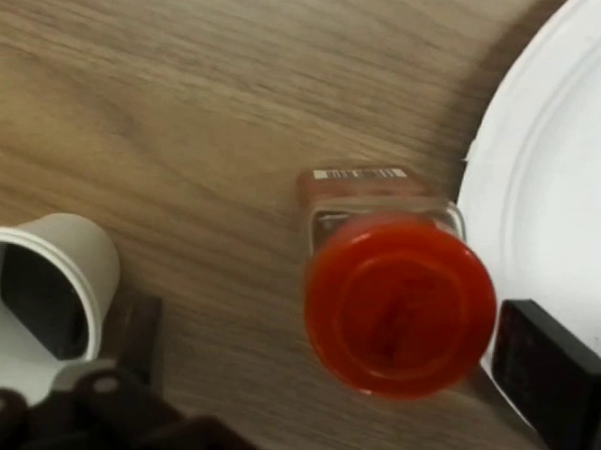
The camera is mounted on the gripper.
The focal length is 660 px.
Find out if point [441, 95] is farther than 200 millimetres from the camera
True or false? True
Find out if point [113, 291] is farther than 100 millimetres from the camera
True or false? True
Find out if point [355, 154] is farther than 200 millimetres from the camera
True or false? True
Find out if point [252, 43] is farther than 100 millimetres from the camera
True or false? True
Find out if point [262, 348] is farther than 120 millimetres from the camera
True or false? True
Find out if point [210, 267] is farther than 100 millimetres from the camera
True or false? True
